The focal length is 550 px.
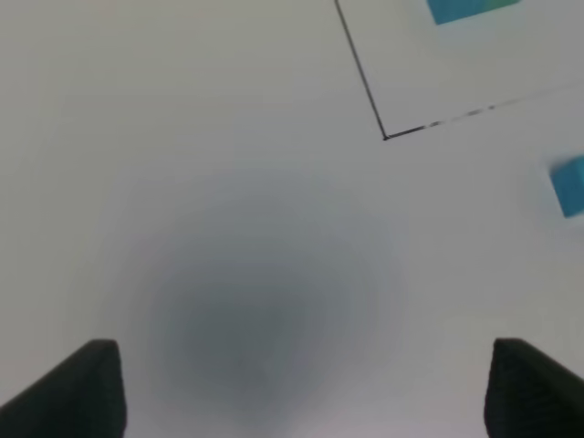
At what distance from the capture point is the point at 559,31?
49.3 cm

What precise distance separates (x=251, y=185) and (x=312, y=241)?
0.066m

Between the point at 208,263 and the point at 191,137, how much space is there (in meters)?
0.105

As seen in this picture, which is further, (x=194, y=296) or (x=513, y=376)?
(x=194, y=296)

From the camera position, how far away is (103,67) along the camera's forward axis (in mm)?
461

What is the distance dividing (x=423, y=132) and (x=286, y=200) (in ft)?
0.425

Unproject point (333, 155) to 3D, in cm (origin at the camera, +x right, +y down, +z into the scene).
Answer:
(3.0, -5.5, 45.3)

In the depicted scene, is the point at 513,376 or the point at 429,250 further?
the point at 429,250

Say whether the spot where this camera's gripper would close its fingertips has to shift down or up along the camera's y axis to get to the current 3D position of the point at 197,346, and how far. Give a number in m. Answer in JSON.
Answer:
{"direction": "down", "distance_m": 0.061}

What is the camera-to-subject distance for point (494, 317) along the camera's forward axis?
0.427 metres

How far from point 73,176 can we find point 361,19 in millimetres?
275

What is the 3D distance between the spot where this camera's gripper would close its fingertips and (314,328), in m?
0.297

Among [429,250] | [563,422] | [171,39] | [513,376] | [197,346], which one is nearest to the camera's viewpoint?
[563,422]

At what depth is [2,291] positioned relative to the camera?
41.0 cm

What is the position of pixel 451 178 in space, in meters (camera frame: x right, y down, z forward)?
(0.126, -0.036, 0.454)

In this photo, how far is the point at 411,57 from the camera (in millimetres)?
479

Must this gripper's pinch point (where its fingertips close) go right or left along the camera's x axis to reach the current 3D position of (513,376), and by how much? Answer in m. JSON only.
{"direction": "right", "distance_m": 0.039}

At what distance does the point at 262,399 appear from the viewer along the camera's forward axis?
401 mm

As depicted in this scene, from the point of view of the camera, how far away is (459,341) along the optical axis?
1.381 ft

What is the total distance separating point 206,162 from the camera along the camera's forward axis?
445 millimetres

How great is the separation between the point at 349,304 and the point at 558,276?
167 millimetres

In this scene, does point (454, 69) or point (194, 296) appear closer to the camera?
point (194, 296)

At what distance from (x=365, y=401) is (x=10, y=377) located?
0.830 ft

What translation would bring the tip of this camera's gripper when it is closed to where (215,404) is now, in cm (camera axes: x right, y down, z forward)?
(-6.1, 10.0, 27.4)

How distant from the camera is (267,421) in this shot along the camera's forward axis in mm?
397

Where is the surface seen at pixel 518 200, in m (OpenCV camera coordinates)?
(0.180, -0.018, 0.453)

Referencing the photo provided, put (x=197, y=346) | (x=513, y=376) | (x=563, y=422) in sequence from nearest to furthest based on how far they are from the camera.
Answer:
(x=563, y=422), (x=513, y=376), (x=197, y=346)
